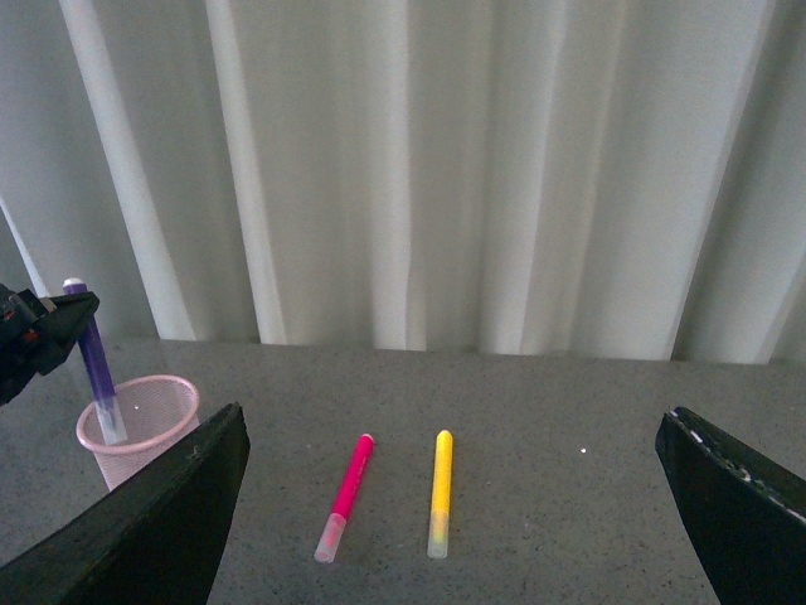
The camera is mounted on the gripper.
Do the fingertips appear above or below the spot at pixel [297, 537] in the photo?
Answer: above
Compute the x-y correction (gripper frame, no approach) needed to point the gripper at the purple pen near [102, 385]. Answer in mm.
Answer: left by 241 millimetres, then down by 174 millimetres
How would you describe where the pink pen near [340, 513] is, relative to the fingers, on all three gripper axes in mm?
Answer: left by 61 millimetres, then down by 285 millimetres, then forward by 198 millimetres
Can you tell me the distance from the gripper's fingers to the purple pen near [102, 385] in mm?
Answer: 373 millimetres
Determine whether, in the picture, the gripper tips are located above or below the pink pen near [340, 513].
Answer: above
